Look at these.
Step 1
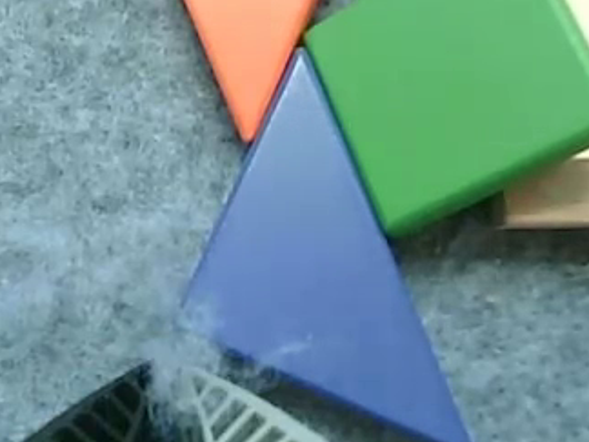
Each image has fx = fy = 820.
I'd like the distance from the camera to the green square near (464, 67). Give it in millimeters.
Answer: 120 mm
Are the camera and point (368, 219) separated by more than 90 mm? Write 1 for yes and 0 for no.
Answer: 1
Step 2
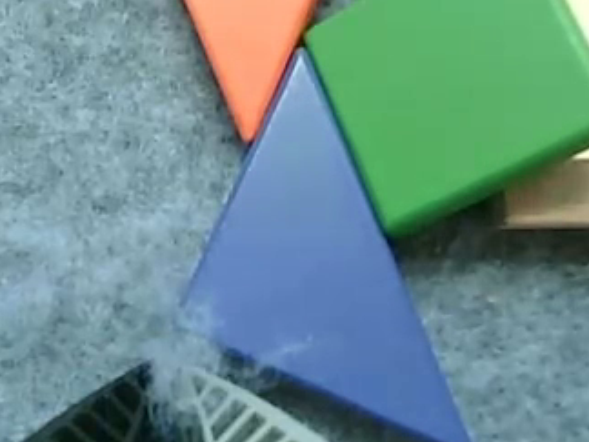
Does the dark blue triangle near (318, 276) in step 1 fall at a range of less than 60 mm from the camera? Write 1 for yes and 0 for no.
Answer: 0
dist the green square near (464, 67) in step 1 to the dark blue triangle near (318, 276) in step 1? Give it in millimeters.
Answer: 36 mm
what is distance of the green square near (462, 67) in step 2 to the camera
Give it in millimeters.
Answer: 120 mm
